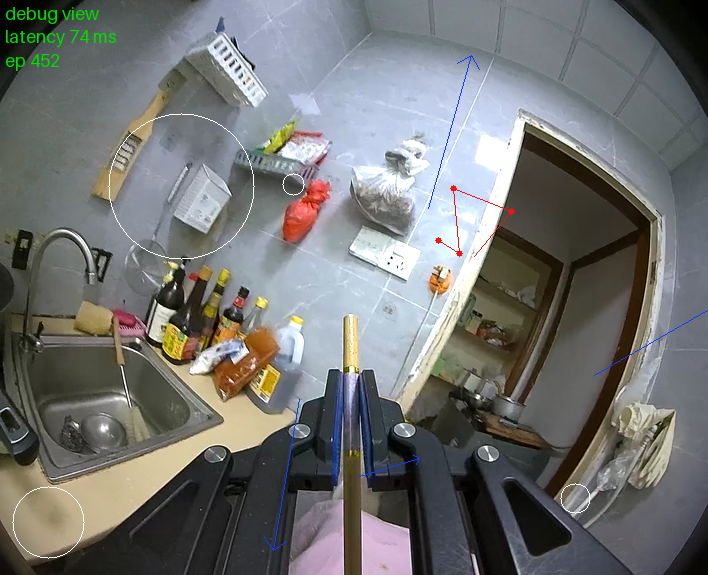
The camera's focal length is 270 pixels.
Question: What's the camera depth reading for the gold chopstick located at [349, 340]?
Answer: 0.14 m

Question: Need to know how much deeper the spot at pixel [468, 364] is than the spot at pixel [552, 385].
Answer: 0.65 m

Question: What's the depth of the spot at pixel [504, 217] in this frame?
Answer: 1.78 m

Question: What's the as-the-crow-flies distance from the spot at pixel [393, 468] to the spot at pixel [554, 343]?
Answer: 1.95 m

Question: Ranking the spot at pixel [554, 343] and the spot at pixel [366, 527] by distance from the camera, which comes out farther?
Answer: the spot at pixel [554, 343]

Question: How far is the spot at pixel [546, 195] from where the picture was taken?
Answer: 1.44 m

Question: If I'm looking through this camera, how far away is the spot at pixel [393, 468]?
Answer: 0.07 m

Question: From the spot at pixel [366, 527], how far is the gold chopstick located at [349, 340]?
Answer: 0.45 m

